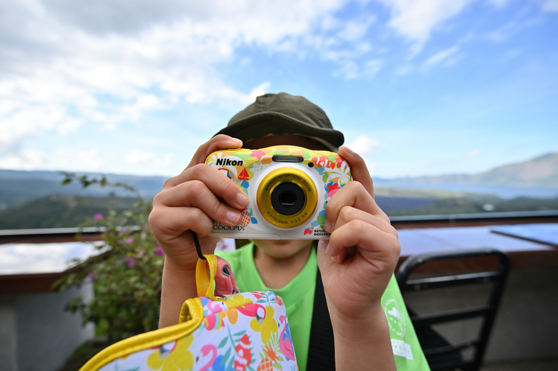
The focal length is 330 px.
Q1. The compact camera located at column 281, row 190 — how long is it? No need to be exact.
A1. 11 cm

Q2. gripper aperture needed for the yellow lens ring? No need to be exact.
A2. 5 cm

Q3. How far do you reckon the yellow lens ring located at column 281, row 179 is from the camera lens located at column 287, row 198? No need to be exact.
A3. 2 cm

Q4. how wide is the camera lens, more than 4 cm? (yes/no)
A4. no

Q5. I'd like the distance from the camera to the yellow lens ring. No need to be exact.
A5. 25 cm

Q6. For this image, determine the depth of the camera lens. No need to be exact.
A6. 26 cm

